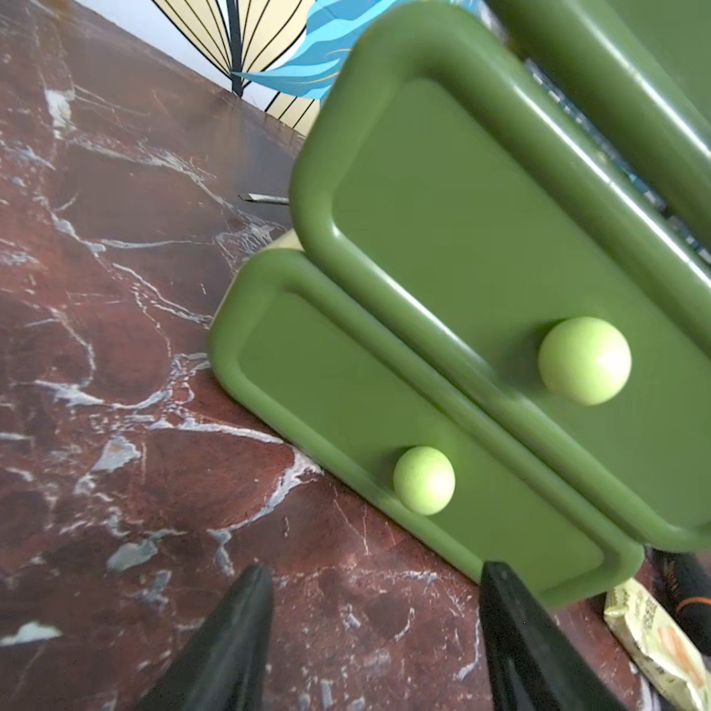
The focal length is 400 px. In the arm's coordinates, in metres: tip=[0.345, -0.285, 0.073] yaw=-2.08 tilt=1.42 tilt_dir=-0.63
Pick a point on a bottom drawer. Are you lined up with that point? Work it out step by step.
Bottom drawer: at (361, 418)
Going straight down, the gripper lands at: (257, 655)
Error right in the image ≈ 0.008 m
Error up in the image ≈ 0.068 m
Image right, in the arm's axes = (cos(yaw), sin(yaw)) = (cos(-2.08), sin(-2.08)) = (-0.487, -0.873)
Image up, in the arm's axes = (-sin(yaw), cos(yaw)) = (0.873, -0.487)
Move = error right * image right + error up * image up = 0.008 * (-0.487, -0.873) + 0.068 * (0.873, -0.487) = (0.055, -0.040) m
Goal = tip + move = (0.345, -0.285) + (0.055, -0.040) = (0.400, -0.325) m
Distance to move = sqrt(0.055^2 + (-0.040)^2) = 0.068 m
Lined up (within 0.02 m)? 0.068 >= 0.02, so no
